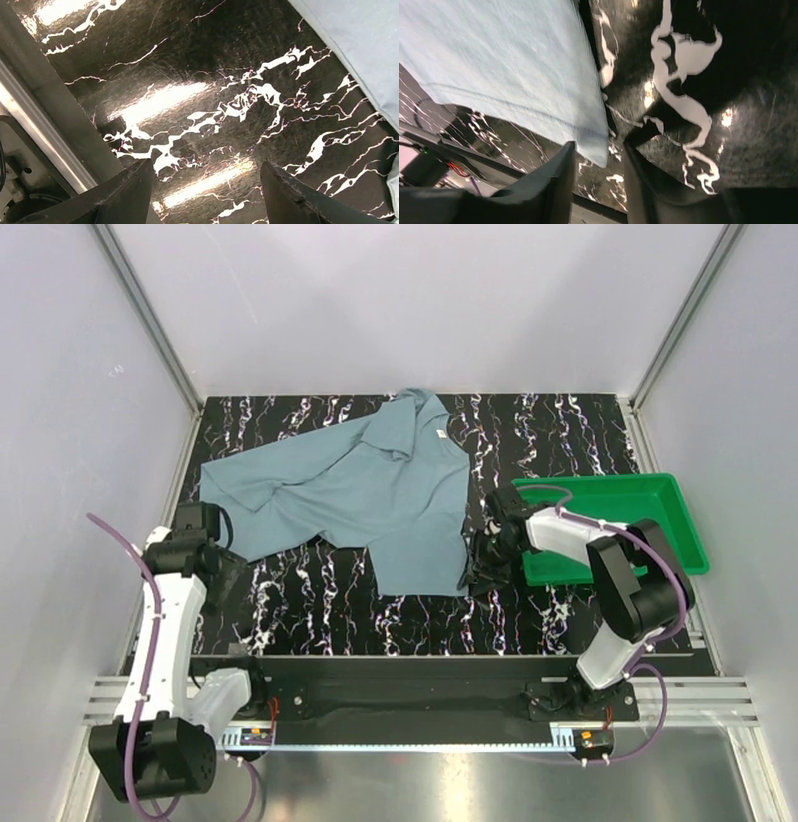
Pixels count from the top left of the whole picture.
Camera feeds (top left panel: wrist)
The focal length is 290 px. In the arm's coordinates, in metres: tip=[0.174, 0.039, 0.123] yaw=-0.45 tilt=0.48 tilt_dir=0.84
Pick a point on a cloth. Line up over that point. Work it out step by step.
Cloth: at (374, 39)
Where the gripper would land: (189, 101)
Error right in the image: about 0.161 m
Error up in the image: about 0.052 m
Image right, in the arm's axes = (cos(yaw), sin(yaw)) = (cos(-0.45), sin(-0.45)) = (0.900, -0.435)
Image up, in the arm's axes = (-sin(yaw), cos(yaw)) = (0.435, 0.900)
Move = error right * image right + error up * image up = 0.161 * (0.900, -0.435) + 0.052 * (0.435, 0.900) = (0.168, -0.023) m
Goal = tip + move = (0.174, 0.039) + (0.168, -0.023) = (0.342, 0.016) m
Length of the move = sqrt(0.168^2 + (-0.023)^2) = 0.170 m
Lined up before moving (within 0.02 m)? 0.170 >= 0.02, so no
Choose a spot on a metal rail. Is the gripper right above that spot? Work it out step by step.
Metal rail: at (37, 110)
Where the gripper would land: (189, 101)
Error right in the image: about -0.128 m
Error up in the image: about -0.006 m
Image right, in the arm's axes = (cos(yaw), sin(yaw)) = (cos(-0.45), sin(-0.45)) = (0.900, -0.435)
Image up, in the arm's axes = (-sin(yaw), cos(yaw)) = (0.435, 0.900)
Move = error right * image right + error up * image up = -0.128 * (0.900, -0.435) + (-0.006) * (0.435, 0.900) = (-0.118, 0.050) m
Goal = tip + move = (0.174, 0.039) + (-0.118, 0.050) = (0.056, 0.089) m
Length of the move = sqrt((-0.118)^2 + 0.050^2) = 0.128 m
Lined up (within 0.02 m)? 0.128 >= 0.02, so no
